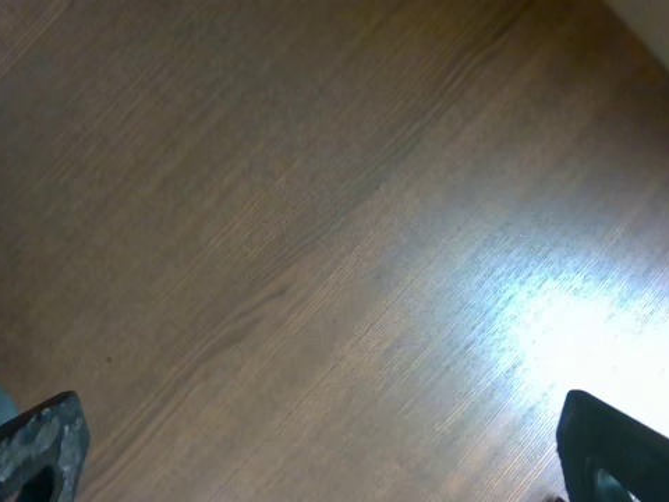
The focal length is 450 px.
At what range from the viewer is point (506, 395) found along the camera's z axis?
0.403 meters

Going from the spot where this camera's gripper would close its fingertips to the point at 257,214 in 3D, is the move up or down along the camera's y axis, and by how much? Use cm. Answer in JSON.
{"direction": "up", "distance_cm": 6.5}

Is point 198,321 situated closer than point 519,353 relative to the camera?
Yes

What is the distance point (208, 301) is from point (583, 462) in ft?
1.060

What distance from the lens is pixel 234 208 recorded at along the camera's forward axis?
0.367 metres

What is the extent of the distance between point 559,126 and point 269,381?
1.096ft

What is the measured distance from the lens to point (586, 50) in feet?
1.307

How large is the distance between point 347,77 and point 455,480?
1.184 feet

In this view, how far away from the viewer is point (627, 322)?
41.5 cm

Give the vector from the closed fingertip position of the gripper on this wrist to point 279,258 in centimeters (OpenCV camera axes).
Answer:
(-4.4, -2.8, 27.8)

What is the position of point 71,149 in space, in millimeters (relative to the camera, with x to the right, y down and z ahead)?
(-207, -79, 349)

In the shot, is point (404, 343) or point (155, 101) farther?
point (404, 343)

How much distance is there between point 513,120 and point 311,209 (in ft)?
0.631

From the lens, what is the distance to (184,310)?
0.365 m

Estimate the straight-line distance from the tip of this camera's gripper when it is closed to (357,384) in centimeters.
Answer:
30.2

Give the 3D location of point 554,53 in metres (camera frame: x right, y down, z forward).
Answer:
(0.191, -0.172, 0.395)

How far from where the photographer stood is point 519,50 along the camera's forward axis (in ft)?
1.282

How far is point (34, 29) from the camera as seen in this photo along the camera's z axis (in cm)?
34.2

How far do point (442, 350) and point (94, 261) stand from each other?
29.8cm

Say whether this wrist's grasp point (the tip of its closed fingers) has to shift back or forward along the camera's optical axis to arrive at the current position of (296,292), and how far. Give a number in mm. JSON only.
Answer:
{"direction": "forward", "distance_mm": 281}

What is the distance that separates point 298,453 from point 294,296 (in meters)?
0.135

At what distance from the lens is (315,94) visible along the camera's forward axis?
1.217ft

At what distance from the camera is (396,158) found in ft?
1.252

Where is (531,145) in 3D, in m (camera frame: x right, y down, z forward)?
(0.172, -0.092, 0.396)
